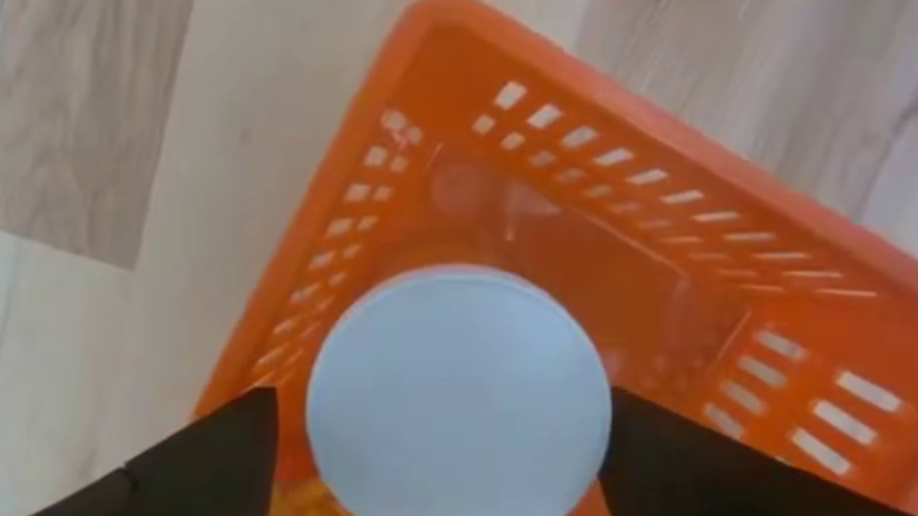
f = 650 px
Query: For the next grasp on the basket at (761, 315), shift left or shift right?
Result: right
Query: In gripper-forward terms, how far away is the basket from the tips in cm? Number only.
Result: 4.3
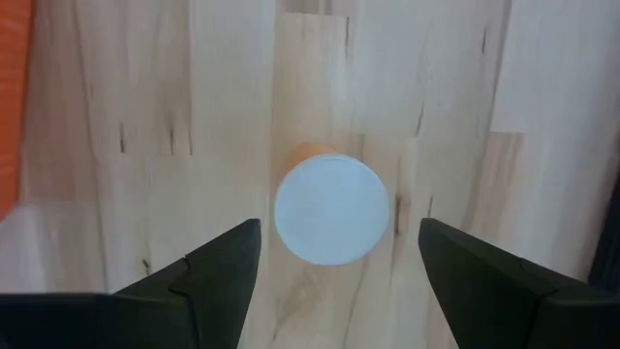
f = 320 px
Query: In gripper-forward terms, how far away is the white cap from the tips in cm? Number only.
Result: 1.3
